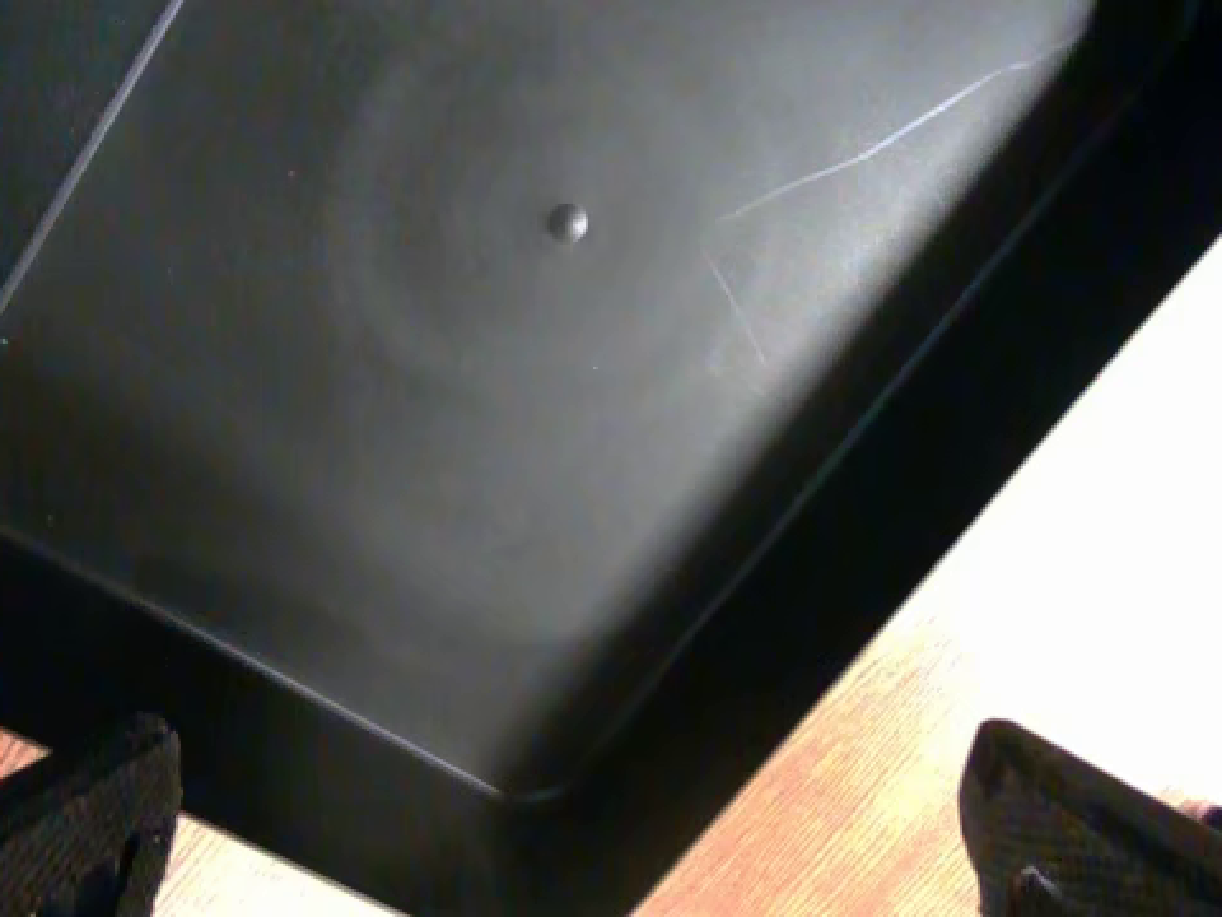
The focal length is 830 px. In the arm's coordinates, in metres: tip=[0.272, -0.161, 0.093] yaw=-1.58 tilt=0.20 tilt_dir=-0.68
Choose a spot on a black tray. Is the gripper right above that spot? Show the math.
Black tray: pixel (456, 482)
Where the gripper would land: (513, 491)
Gap right in the image: about -0.013 m
Gap up in the image: about 0.003 m
Image right, in the arm's axes = (cos(yaw), sin(yaw)) = (cos(-1.58), sin(-1.58)) = (-0.009, -1.000)
Image up, in the arm's axes = (-sin(yaw), cos(yaw)) = (1.000, -0.009)
Move = gap right * image right + gap up * image up = -0.013 * (-0.009, -1.000) + 0.003 * (1.000, -0.009) = (0.003, 0.013) m
New position = tip + move = (0.272, -0.161) + (0.003, 0.013) = (0.275, -0.148) m
Length of the move = sqrt(0.003^2 + 0.013^2) = 0.013 m
Lined up (within 0.02 m)? 0.013 < 0.02, so yes
